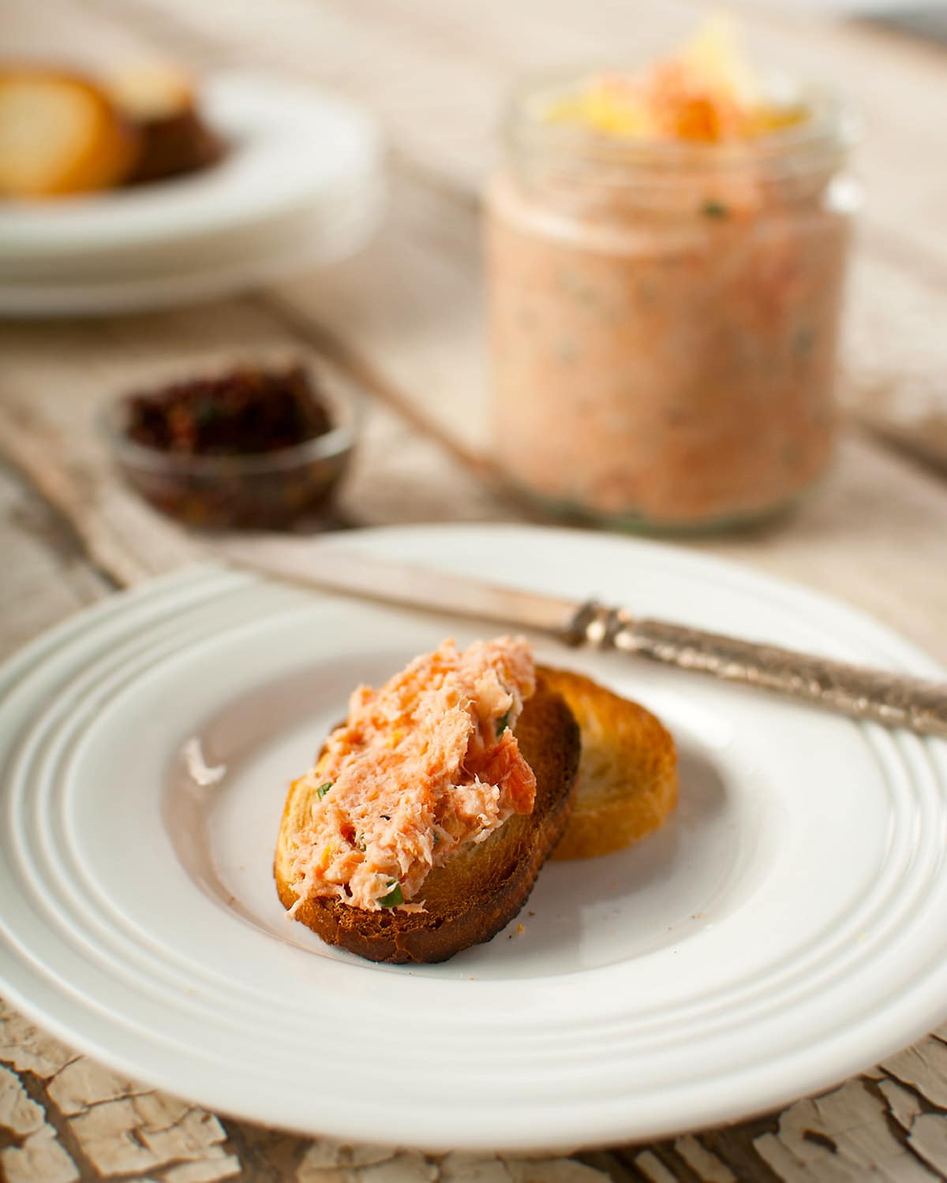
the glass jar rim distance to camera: 49.8 centimeters
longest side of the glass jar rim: 8.4 centimeters
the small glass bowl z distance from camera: 53.0 centimeters
